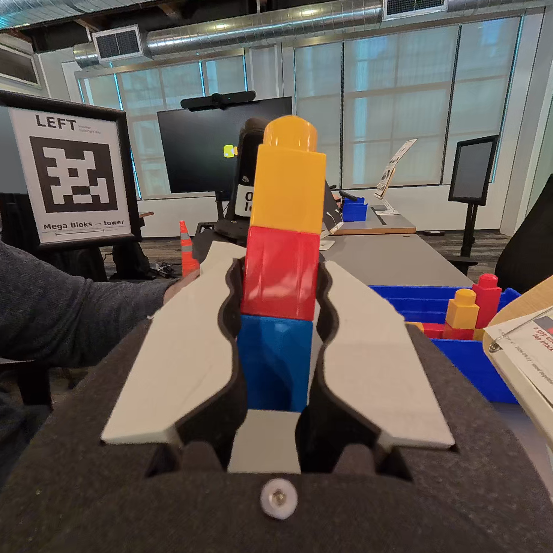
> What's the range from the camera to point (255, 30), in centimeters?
397.4 centimeters
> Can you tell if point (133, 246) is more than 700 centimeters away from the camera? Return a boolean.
False
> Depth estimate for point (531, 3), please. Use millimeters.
3511 millimeters
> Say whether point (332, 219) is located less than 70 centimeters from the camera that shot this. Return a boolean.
False
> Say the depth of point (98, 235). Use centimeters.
75.1 centimeters
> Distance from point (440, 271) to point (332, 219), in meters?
0.595 meters
